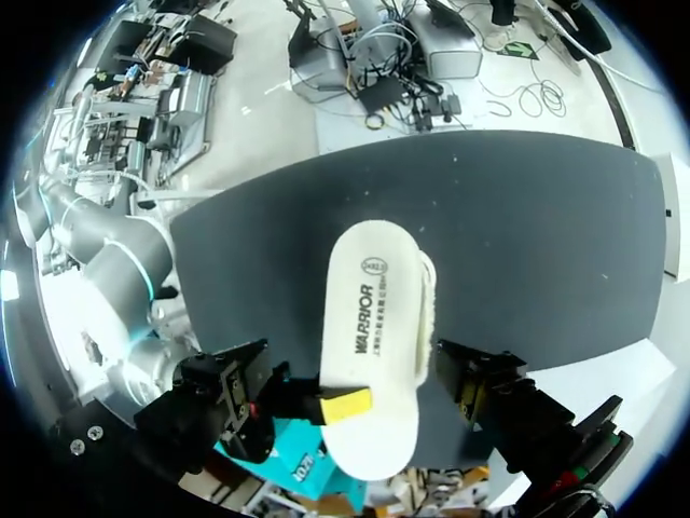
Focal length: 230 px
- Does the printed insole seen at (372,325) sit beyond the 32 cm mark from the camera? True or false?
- False
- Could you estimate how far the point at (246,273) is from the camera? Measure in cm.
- Roughly 39.5 cm from the viewpoint.
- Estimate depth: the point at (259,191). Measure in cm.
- Roughly 34.8 cm.
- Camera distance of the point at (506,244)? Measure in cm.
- I'd estimate 23.9 cm.
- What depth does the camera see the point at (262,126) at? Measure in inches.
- The point at (262,126) sits about 43.5 in away.
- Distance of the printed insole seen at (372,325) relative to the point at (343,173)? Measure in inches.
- They're about 8.6 in apart.
